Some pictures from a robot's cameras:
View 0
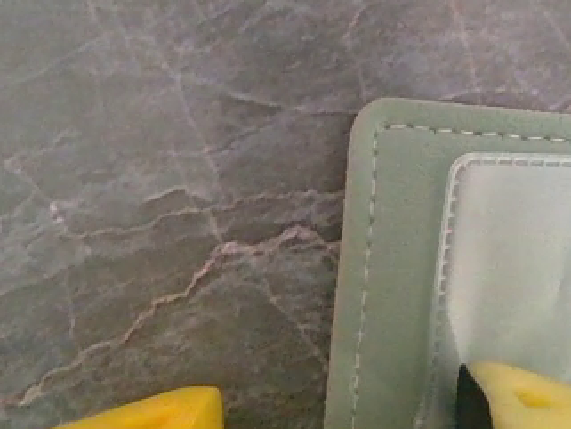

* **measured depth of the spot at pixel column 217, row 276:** 9.6 cm
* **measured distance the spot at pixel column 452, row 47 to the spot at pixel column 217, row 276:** 4.4 cm
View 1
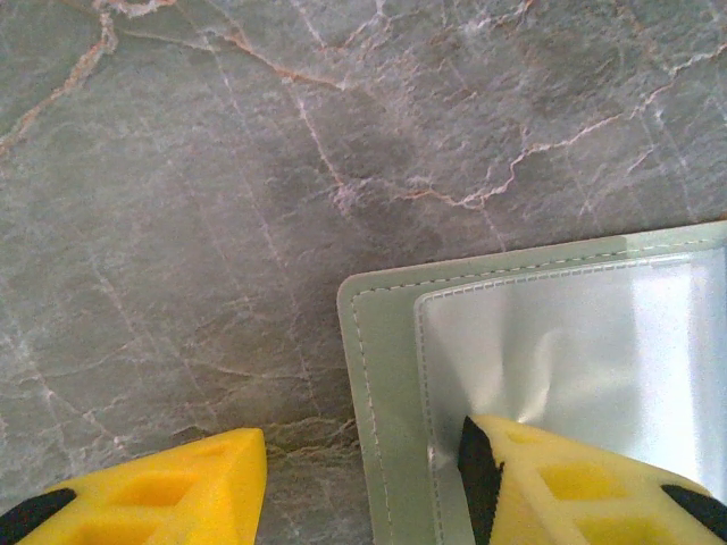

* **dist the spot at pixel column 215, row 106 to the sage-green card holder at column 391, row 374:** 6.3 cm
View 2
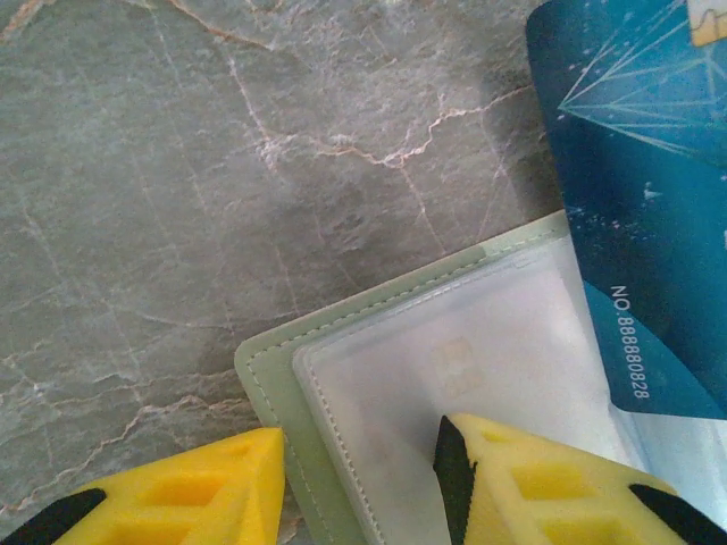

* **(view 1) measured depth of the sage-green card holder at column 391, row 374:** 9.4 cm
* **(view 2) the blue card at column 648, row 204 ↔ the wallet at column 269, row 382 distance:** 8.3 cm
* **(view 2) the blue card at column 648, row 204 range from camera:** 8.3 cm
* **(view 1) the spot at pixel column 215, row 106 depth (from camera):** 8.4 cm
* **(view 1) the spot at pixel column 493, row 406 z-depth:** 9.5 cm
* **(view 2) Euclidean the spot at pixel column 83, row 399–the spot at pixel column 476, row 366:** 8.5 cm
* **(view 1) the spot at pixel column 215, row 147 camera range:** 8.5 cm
